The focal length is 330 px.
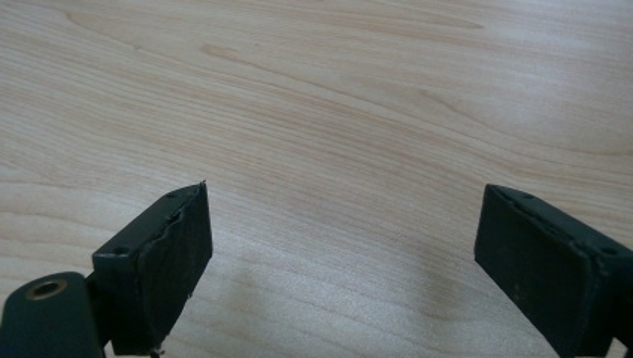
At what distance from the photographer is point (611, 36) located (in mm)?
174

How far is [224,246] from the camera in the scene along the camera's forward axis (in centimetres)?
12.3

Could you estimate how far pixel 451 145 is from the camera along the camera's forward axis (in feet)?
0.471

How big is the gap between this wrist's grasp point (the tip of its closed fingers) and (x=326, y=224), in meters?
0.019

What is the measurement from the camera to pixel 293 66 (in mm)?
167

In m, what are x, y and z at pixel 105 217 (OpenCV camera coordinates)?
(-0.084, 0.015, 0.129)

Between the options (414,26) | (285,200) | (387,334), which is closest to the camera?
(387,334)

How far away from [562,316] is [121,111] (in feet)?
0.586

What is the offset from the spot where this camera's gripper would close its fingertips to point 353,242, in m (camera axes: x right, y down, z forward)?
(0.005, 0.018, 0.011)

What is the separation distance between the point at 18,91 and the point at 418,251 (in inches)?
8.06

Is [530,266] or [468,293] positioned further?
[468,293]

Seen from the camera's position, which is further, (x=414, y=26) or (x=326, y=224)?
(x=414, y=26)

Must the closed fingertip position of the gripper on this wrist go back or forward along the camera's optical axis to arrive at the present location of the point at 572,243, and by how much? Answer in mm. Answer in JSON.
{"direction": "back", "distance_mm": 49}

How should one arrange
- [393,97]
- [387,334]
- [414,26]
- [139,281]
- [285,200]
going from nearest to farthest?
[139,281] → [387,334] → [285,200] → [393,97] → [414,26]

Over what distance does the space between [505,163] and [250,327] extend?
0.402 feet

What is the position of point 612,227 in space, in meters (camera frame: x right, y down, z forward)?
(0.117, 0.019, 0.127)

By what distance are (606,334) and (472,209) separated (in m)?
0.072

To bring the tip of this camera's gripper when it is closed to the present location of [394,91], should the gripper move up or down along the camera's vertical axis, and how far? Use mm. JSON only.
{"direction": "up", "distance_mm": 49}

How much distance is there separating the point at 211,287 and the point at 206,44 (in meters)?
0.129

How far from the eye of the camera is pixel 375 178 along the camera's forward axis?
136mm

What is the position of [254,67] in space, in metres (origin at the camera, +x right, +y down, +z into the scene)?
(-0.031, -0.057, 0.166)

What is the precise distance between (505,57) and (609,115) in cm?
5.4

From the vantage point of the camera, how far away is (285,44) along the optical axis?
174 millimetres

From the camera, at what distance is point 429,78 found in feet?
0.530

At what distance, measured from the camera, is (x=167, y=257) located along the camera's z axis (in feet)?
0.230

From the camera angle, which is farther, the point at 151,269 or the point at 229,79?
the point at 229,79

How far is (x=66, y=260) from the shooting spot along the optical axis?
0.121 meters
